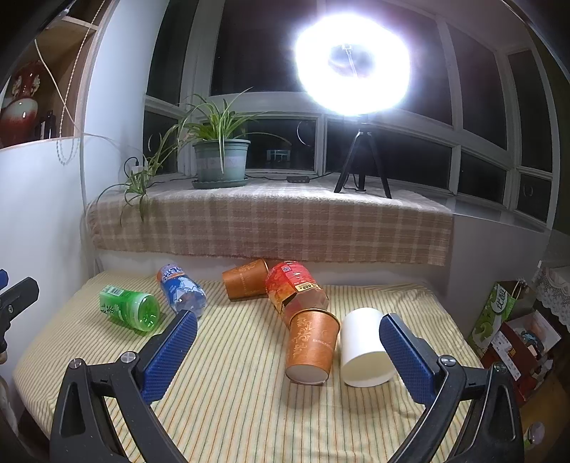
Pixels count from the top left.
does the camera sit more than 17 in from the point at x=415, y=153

yes

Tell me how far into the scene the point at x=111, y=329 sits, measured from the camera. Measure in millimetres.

282 mm

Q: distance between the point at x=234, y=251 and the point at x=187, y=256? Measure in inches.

4.5 in

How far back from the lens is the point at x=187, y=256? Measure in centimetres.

45.7 cm

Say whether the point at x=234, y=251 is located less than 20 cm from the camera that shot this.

no

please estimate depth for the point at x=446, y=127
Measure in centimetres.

92.8 cm

